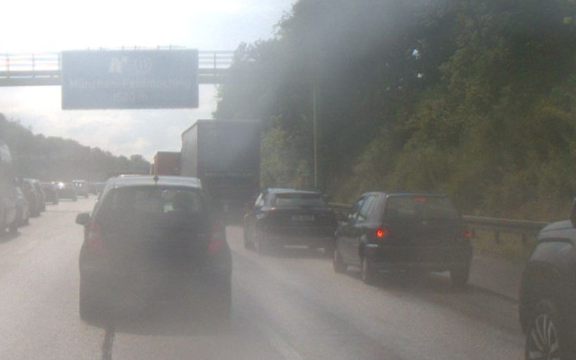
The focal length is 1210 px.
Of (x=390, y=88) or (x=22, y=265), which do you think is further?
(x=390, y=88)

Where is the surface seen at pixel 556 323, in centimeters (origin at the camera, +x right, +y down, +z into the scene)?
(176, 90, 820)

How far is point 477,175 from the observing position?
149ft

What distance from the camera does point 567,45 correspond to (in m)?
44.3

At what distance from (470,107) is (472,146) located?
26.2ft

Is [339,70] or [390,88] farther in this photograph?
[339,70]

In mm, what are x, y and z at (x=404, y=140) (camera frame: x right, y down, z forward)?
(5853, -1948, 62415)

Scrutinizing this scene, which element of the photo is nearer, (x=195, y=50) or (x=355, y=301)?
(x=355, y=301)

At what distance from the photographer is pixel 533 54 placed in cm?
4345

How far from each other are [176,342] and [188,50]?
59708 millimetres

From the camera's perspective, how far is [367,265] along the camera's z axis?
19.1 m

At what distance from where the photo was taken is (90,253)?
13038 millimetres

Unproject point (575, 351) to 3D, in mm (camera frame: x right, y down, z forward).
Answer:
(1832, 1048, 7986)

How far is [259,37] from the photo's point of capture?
231 ft

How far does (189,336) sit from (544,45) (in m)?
32.5

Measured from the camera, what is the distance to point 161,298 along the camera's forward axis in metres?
13.3

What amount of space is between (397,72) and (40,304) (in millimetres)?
57569

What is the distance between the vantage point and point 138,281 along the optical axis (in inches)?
513

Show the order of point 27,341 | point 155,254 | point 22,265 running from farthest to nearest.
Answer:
point 22,265 > point 155,254 > point 27,341

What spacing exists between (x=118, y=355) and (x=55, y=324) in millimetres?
2362

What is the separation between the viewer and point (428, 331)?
13.1 meters

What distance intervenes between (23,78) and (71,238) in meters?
58.2

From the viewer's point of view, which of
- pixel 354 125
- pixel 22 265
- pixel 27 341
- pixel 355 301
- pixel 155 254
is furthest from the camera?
pixel 354 125
